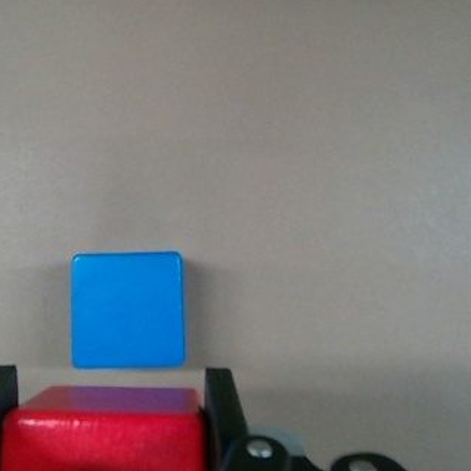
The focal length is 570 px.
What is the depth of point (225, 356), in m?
0.293
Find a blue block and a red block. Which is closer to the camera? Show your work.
Blue block: pixel (127, 309), depth ≈ 24.7 cm
Red block: pixel (101, 468), depth ≈ 13.7 cm
Comparison: 13.7 < 24.7
Closer: red block
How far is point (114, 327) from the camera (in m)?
0.246
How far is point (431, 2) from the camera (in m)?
0.318
